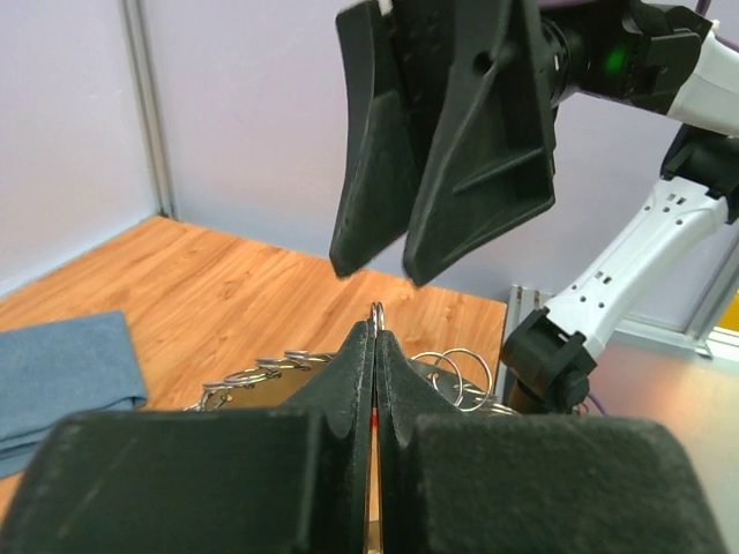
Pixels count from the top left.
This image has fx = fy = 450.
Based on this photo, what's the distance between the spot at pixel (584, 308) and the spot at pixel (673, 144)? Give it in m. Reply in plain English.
The 3D distance between the spot at pixel (584, 308) and the spot at pixel (673, 144) comes to 0.195 m.
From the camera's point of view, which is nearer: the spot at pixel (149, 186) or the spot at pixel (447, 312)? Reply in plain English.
Out of the spot at pixel (149, 186) and the spot at pixel (447, 312), closest to the camera is the spot at pixel (447, 312).
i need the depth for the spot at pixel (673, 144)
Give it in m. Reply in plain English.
The spot at pixel (673, 144) has a depth from the camera of 0.461 m.
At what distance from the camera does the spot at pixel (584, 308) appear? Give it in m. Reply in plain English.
Measured from the camera, the spot at pixel (584, 308) is 0.456 m away.
